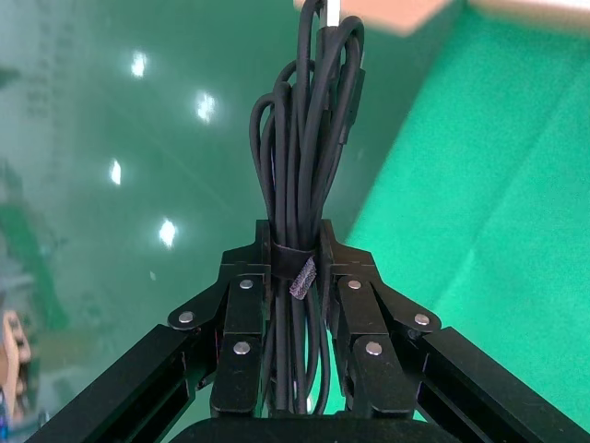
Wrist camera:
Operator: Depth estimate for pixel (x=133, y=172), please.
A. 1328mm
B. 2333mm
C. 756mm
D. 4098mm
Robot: C.
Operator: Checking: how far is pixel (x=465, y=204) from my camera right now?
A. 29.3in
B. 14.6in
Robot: B.
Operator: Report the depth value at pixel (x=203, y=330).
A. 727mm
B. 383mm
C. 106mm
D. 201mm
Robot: C.
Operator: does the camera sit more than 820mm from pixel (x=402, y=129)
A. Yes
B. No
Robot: B.
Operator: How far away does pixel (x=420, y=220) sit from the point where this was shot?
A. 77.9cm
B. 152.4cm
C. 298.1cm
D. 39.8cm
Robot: D.
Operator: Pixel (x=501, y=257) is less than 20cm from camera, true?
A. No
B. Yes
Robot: A.
